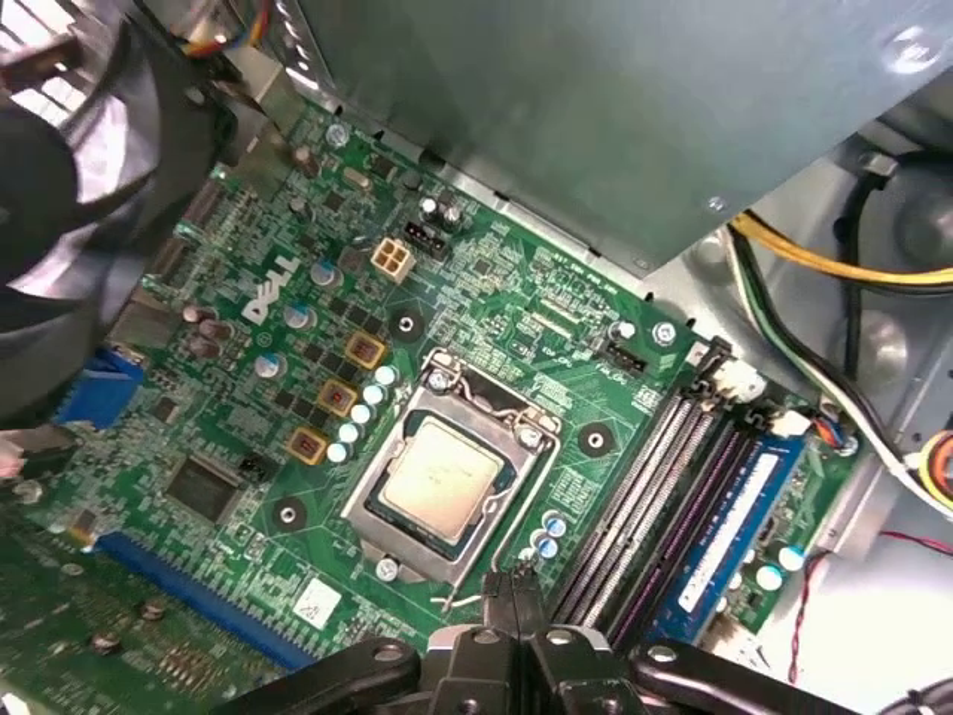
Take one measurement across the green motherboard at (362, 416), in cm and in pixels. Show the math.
True size ≈ 16.2 cm
Edge pixels: (248, 613), (486, 207)
Size in the image = sqrt((486 - 248)^2 + (613 - 207)^2) = 471 px
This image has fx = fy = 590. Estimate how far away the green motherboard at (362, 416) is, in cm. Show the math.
Distance from the camera = focal length * true size / size in the image = 590 * 16.2 / 471 = 20.3 cm
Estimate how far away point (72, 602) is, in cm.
15.8
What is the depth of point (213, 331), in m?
0.193
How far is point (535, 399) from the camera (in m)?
0.204
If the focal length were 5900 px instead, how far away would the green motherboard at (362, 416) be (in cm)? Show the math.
Distance from the camera = focal length * true size / size in the image = 5900 * 16.2 / 471 = 202.9 cm
